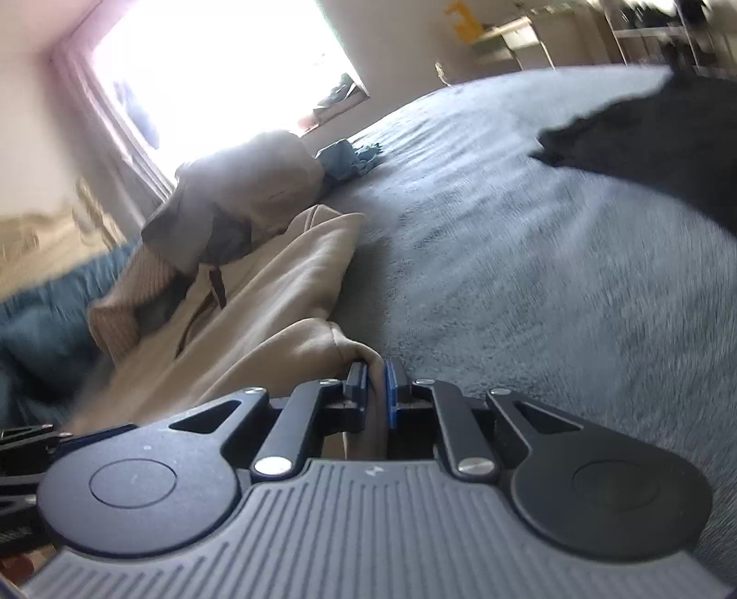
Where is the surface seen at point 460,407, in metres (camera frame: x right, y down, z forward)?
(0.021, 0.029, 0.081)

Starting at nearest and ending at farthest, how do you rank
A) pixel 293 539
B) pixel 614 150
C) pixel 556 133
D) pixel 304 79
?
pixel 293 539
pixel 614 150
pixel 556 133
pixel 304 79

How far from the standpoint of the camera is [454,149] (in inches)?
17.70

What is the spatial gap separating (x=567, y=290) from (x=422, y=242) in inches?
5.45

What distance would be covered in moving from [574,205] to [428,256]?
107 mm

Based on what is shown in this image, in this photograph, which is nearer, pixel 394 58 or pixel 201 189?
pixel 201 189

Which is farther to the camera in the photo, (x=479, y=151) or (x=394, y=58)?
(x=394, y=58)

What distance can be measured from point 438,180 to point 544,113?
0.207m

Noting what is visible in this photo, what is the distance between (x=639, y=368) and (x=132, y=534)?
0.142 m

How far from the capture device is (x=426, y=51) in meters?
1.807

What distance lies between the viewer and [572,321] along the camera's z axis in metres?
0.126

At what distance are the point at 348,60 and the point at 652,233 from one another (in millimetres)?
2267

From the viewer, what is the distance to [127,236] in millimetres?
1805

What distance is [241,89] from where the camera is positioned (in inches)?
91.79

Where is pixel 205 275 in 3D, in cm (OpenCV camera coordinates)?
(-25.3, -2.0, 47.1)

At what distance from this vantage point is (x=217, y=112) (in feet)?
7.638

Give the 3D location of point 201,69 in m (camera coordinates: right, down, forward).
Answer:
(-1.397, -1.758, 2.094)

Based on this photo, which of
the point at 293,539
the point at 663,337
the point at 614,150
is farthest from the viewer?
the point at 614,150

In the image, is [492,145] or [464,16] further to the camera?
[464,16]

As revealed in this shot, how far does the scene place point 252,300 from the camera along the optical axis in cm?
25.8

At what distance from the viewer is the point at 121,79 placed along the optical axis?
1797 millimetres

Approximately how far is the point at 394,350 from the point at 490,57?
2121 millimetres

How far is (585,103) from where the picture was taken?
0.352 m
